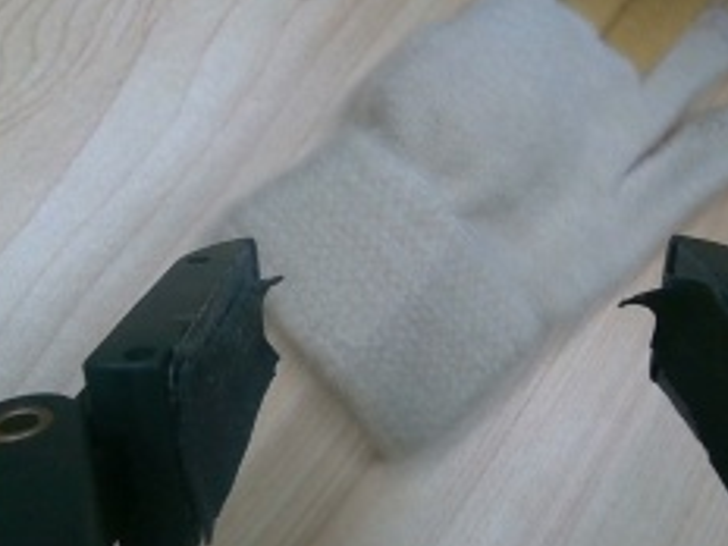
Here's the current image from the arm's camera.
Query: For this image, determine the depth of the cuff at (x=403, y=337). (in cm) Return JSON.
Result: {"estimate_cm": 16.3}
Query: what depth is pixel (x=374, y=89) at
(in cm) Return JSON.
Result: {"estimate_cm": 18.2}
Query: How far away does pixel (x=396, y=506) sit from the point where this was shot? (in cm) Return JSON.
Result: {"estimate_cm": 16.5}
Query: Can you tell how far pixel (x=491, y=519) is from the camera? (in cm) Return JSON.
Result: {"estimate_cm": 16.7}
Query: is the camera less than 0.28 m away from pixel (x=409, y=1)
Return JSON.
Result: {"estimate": true}
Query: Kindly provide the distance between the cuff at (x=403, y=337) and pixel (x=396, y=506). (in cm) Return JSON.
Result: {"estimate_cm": 4.2}
